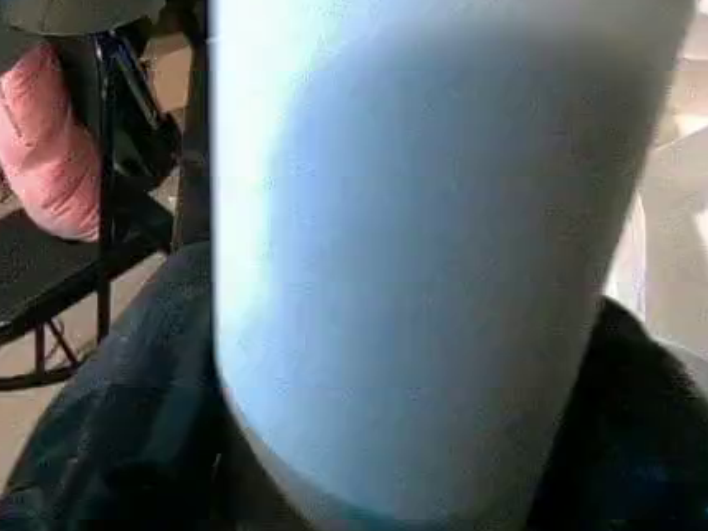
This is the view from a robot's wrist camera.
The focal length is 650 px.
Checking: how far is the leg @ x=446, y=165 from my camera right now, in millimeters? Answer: The camera is 52 millimeters from the leg @ x=446, y=165.
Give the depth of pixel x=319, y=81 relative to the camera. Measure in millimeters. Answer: Pixel x=319, y=81 sits about 51 millimeters away.
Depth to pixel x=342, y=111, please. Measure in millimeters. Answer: Looks like 51 millimeters.
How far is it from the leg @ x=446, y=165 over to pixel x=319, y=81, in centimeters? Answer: Roughly 1.2 centimeters in a straight line.
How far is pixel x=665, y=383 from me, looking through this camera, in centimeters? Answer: I'd estimate 7.5 centimeters.
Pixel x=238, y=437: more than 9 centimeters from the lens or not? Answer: no
